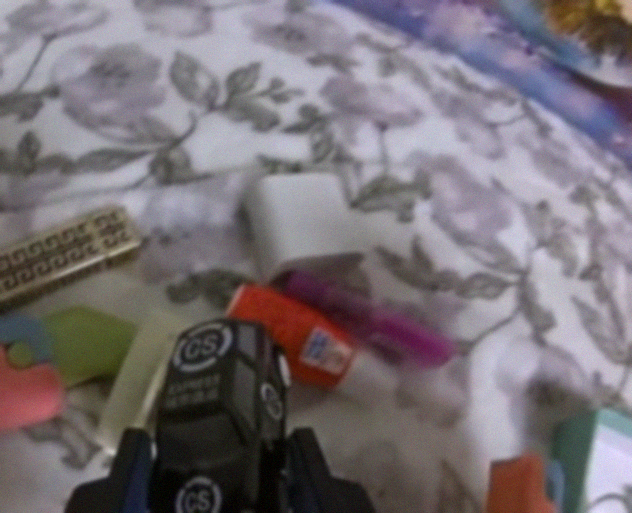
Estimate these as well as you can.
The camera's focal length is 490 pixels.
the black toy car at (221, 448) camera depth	10 cm
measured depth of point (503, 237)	28 cm
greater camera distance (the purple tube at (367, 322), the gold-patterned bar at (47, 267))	the purple tube
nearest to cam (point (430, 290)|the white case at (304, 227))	the white case at (304, 227)
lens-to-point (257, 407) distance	10 cm
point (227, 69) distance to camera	27 cm
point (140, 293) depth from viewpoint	19 cm
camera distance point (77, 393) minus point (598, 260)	-15 cm
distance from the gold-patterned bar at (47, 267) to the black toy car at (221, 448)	12 cm
